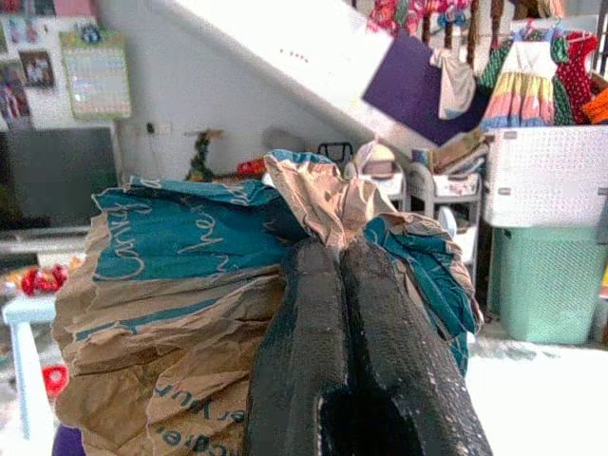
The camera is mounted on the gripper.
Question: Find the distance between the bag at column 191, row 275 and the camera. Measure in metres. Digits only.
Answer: 0.11

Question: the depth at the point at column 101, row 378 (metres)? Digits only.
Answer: 0.09

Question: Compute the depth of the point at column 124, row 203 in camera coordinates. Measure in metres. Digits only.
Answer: 0.12

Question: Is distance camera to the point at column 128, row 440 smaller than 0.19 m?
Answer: Yep

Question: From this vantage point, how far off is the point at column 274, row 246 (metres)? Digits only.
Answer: 0.11

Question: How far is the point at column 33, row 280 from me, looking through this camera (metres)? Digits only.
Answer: 1.11

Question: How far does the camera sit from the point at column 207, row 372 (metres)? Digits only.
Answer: 0.09

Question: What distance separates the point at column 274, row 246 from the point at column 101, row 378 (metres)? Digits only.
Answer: 0.05

